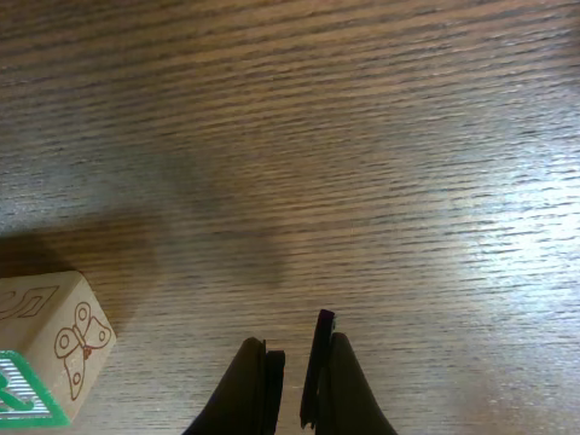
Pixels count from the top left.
Prompt: Which is the more faraway one, the spot at (386,387) or the spot at (413,27)?
Response: My answer is the spot at (386,387).

Prompt: Based on this photo, what's the distance between the spot at (487,396) and the spot at (340,117)? Use centimeters.
Response: 10.9 cm

Prompt: How far back from the lens is the spot at (487,396)? Use centimeters.
Response: 13.4 cm.

Prompt: What is the depth separation between the spot at (340,117) and the spot at (402,415), the farther of the two? Use centimeters.
Response: Just about 5.2 cm.

Prompt: From the camera, how far is the spot at (413,242)? Use centimeters.
Response: Its depth is about 10.4 cm.

Prompt: Looking at this photo, what's the depth of the spot at (338,108)? Use centimeters.
Response: 8.7 cm or so.

Prompt: How far from the spot at (338,108) is the spot at (386,387)? Use centimeters.
Response: Estimated: 9.6 cm.

